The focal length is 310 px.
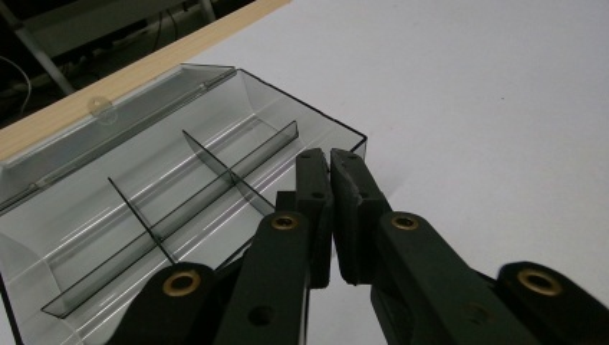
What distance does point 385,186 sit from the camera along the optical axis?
0.684ft

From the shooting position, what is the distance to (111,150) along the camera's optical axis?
0.202 meters

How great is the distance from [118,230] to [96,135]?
115mm

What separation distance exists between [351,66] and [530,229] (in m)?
0.201

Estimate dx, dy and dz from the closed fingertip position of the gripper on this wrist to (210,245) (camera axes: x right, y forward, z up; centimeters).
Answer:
(-6.8, 7.8, -3.7)

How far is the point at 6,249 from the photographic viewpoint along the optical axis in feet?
0.549

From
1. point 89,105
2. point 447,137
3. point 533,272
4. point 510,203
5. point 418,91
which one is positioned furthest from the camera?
point 89,105

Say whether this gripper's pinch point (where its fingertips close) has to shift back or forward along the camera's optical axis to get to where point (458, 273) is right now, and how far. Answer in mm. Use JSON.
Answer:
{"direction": "back", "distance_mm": 55}

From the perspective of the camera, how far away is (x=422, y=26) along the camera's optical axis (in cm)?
33.6

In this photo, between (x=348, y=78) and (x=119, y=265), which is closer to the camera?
(x=119, y=265)

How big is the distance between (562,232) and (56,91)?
1848 mm

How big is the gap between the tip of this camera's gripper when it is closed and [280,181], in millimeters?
105

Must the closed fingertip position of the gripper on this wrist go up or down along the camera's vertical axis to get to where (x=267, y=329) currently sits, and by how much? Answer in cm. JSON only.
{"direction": "down", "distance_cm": 1.7}

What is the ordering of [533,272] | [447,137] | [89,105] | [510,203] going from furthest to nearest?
[89,105], [447,137], [510,203], [533,272]

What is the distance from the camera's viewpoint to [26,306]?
5.68 inches

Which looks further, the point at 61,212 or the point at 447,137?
the point at 447,137

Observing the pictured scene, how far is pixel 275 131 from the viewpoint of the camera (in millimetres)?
249

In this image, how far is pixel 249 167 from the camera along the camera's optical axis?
21.2 cm

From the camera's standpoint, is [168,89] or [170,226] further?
[168,89]

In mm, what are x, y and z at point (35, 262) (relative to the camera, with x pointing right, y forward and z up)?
(-162, 186, -54)

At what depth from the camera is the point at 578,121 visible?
228mm

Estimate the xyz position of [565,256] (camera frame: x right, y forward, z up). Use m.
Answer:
(0.141, 0.168, -0.045)

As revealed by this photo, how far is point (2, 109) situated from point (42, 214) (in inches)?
66.07

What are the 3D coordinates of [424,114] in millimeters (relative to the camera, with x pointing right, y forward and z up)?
(95, 248, 47)

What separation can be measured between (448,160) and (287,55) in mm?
197

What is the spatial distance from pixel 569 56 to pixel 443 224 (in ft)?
0.739

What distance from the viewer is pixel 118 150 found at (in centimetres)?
20.6
